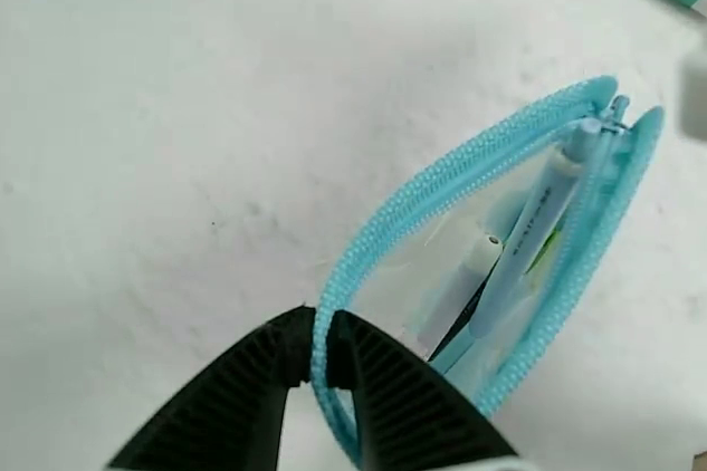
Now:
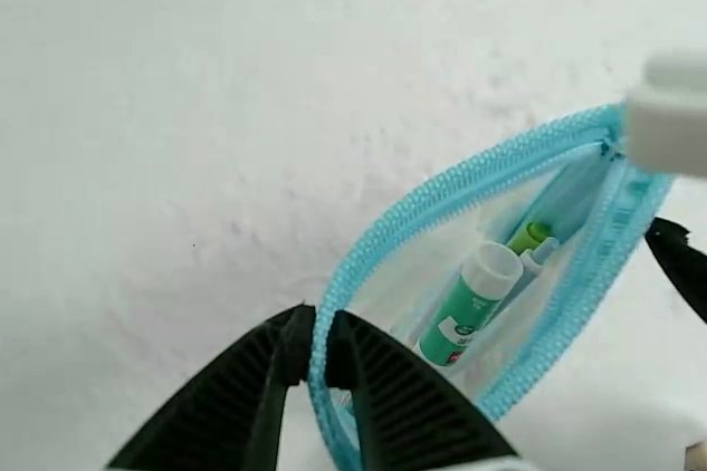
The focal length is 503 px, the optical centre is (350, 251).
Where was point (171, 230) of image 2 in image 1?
[191, 209]
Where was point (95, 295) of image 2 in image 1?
[113, 270]
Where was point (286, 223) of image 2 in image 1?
[306, 208]
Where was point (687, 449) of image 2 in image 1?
[695, 456]
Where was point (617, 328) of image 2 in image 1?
[633, 330]
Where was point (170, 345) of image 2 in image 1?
[186, 323]
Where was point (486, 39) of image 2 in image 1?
[518, 32]
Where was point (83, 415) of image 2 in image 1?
[96, 388]
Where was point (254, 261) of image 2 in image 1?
[272, 244]
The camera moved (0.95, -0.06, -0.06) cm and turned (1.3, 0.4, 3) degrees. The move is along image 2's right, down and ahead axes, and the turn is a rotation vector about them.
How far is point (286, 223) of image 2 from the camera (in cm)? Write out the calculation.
Match in image 1: (306, 208)
Lens distortion: small
With the camera's turn undone = (306, 208) rotated by (-1.3, -0.4, -3) degrees = (301, 222)
Parallax in x = 301 − 286 = 15 px
Pixels from centre = 301 − 350 = -49 px
Depth = (focal length × move right − pixels from centre × move ahead) ÷ parallax = (503 × 0.95 − (-49) × (-0.06)) ÷ 15 = (477.85 − 2.94) ÷ 15 = 474.91 ÷ 15 = 31.7 cm
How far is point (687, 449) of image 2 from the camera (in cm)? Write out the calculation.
Match in image 1: (695, 456)
Lens distortion: small
With the camera's turn undone = (695, 456) rotated by (-1.3, -0.4, -3) degrees = (704, 450)
Parallax in x = 704 − 687 = 17 px
Pixels from centre = 704 − 350 = 354 px
Depth = (focal length × move right − pixels from centre × move ahead) ÷ parallax = (503 × 0.95 − 354 × (-0.06)) ÷ 17 = (477.85 − (-21.24)) ÷ 17 = 499.09 ÷ 17 = 29.4 cm
